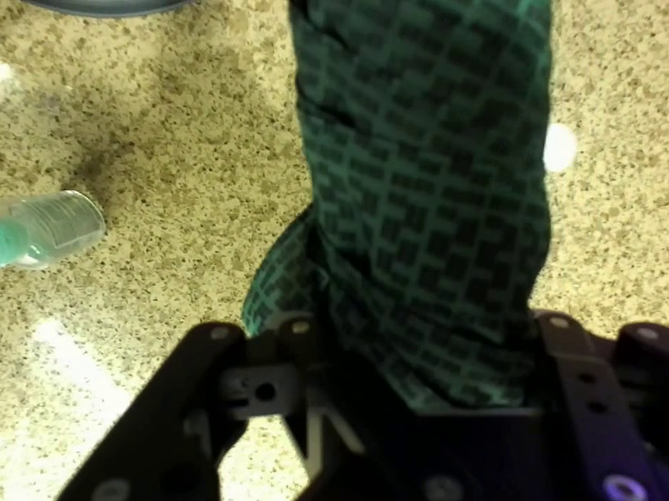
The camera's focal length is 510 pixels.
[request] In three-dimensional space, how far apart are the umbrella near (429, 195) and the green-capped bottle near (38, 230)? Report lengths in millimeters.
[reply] 220 mm
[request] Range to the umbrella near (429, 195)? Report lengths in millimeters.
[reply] 101 mm
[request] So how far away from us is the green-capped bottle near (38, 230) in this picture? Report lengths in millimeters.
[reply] 248 mm
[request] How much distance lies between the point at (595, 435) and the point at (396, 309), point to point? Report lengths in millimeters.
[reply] 43 mm
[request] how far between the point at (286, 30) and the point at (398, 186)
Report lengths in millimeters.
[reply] 255 mm
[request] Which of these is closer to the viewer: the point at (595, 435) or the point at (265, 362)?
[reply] the point at (595, 435)
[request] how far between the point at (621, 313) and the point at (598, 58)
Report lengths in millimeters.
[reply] 178 mm
